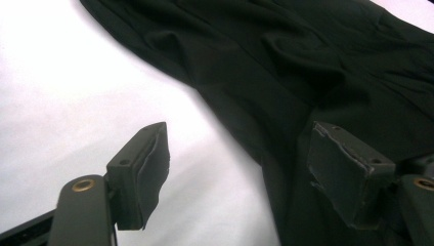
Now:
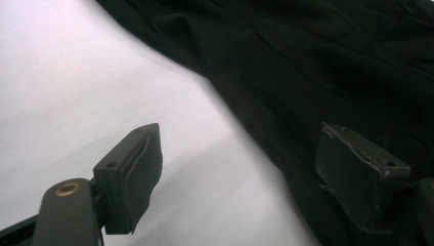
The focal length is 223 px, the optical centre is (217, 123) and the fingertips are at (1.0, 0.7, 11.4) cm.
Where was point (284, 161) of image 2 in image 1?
[265, 161]
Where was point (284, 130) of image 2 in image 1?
[264, 135]
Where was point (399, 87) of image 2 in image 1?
[367, 98]
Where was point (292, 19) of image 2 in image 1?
[273, 36]
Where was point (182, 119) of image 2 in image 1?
[172, 125]
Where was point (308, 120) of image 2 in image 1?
[286, 127]
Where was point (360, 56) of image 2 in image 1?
[333, 70]
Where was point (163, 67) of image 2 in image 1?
[155, 78]
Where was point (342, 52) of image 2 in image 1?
[317, 67]
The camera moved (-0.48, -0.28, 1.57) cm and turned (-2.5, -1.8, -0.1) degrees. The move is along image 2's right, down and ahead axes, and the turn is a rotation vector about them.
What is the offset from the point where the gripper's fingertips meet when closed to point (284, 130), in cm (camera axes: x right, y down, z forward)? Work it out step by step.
In image 1: (264, 135)
Lens distortion: small
With the camera's turn undone = (264, 135) rotated by (2.5, 1.8, 0.1) degrees = (271, 125)
Shift in x = 271 − 284 = -13 px
Pixels from centre = 271 − 217 = 54 px
Depth = (focal length × move right − pixels from centre × move ahead) ÷ shift = (223 × (-0.48) − 54 × 1.57) ÷ (-13) = (-107.04 − 84.78) ÷ (-13) = -191.82 ÷ (-13) = 14.8 cm
Right of the camera = (x − centre x) × depth ÷ focal length = (284 − 217) × 14.8 ÷ 223 = 4.4 cm
Down from the camera = (y − centre y) × depth ÷ focal length = (130 − 123) × 14.8 ÷ 223 = 0.5 cm
Offset = (right, down, depth) − fingertips = (4.4, 0.5, 14.8) − (1.0, 0.7, 11.4) = (3.4, -0.2, 3.4) cm
If I closed now, would that point be between the fingertips? no
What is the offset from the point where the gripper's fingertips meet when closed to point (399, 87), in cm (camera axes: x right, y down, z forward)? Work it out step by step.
In image 1: (367, 98)
Lens distortion: small
With the camera's turn undone = (367, 98) rotated by (2.5, 1.8, 0.1) degrees = (378, 88)
Shift in x = 378 − 399 = -21 px
Pixels from centre = 378 − 217 = 161 px
Depth = (focal length × move right − pixels from centre × move ahead) ÷ shift = (223 × (-0.48) − 161 × 1.57) ÷ (-21) = (-107.04 − 252.77) ÷ (-21) = -359.81 ÷ (-21) = 17.1 cm
Right of the camera ≈ 14.2 cm
Down from the camera ≈ -2.8 cm
Offset = (right, down, depth) − fingertips = (14.2, -2.8, 17.1) − (1.0, 0.7, 11.4) = (13.2, -3.5, 5.7) cm
If I closed now, would that point be between the fingertips? no
